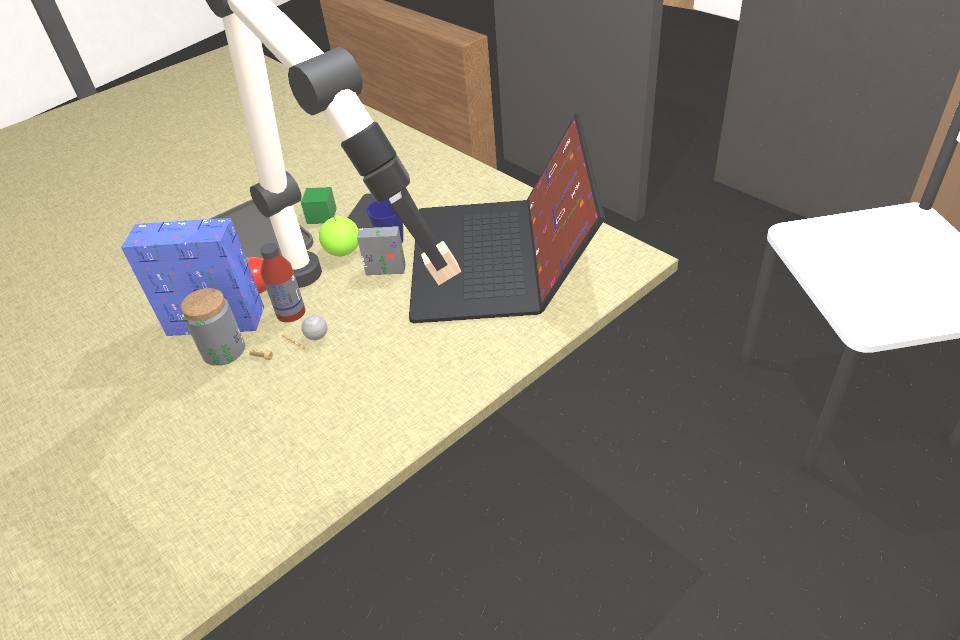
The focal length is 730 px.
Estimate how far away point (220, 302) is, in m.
1.196
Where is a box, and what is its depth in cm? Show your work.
Pixel: (381, 250)
Endpoints: (360, 252), (402, 249)
Span in the image = sqrt((402 - 360)^2 + (252 - 249)^2) = 42 px
True span ≈ 7.9 cm
Distance from the camera = focal length * true span / span in the image = 730 * 7.9 / 42 = 137.3 cm
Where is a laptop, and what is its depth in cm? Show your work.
Pixel: (512, 243)
Endpoints: (410, 303), (597, 189)
Span in the image = sqrt((597 - 410)^2 + (303 - 189)^2) = 219 px
True span ≈ 38.9 cm
Distance from the camera = focal length * true span / span in the image = 730 * 38.9 / 219 = 129.7 cm
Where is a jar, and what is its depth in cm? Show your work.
Pixel: (212, 326)
Endpoints: (196, 291), (230, 362)
Span in the image = sqrt((230 - 196)^2 + (362 - 291)^2) = 79 px
True span ≈ 13.3 cm
Distance from the camera = focal length * true span / span in the image = 730 * 13.3 / 79 = 122.9 cm
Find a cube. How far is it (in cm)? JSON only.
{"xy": [318, 205], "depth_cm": 152.3}
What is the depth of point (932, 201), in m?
1.770
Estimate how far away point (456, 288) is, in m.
1.342
